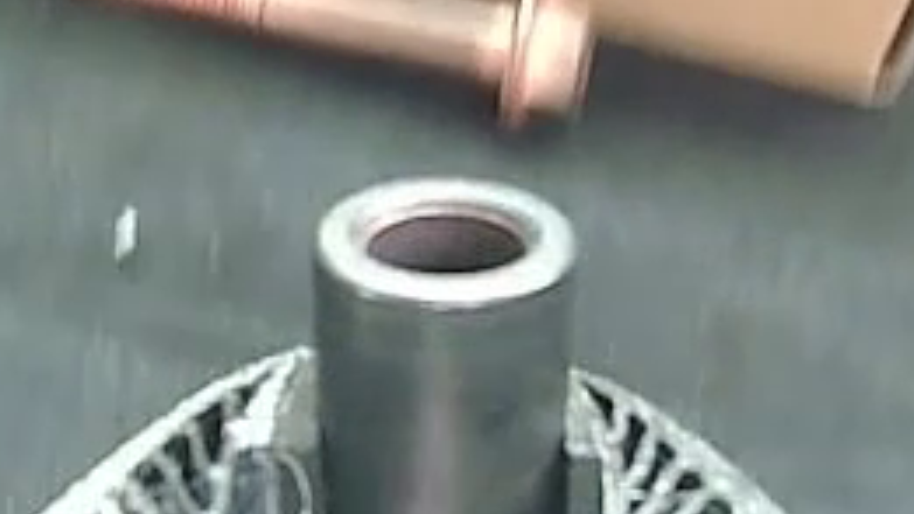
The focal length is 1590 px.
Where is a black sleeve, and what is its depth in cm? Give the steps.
Position in the image: (446, 438)
Opposite edges: (320, 442), (565, 442)
Size in the image = 565 − 320 = 245 px
True size ≈ 1.8 cm
Depth = focal length × true size ÷ size in the image = 1590 × 1.8 ÷ 245 = 11.7 cm
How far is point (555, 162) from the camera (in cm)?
22.2
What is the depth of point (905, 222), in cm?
22.2
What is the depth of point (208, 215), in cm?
21.3
